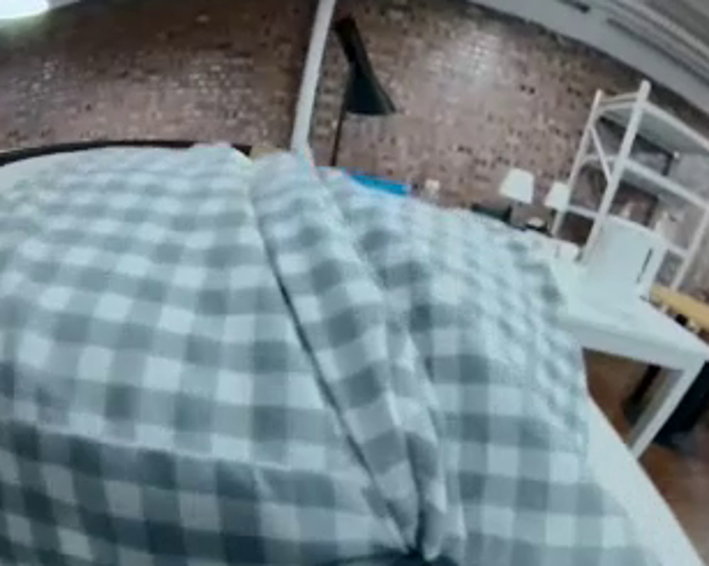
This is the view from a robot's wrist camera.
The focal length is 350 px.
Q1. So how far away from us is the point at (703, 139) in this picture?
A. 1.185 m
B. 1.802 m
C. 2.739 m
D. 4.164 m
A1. B

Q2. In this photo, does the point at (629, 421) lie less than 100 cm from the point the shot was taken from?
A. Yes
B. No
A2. B

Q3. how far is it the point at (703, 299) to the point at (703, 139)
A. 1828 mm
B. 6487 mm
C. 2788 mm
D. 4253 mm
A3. A

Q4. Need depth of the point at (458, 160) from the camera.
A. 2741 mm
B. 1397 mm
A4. A

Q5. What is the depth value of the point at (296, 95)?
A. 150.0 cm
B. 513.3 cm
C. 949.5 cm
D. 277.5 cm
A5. D

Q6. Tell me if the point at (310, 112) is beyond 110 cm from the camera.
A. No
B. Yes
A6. B

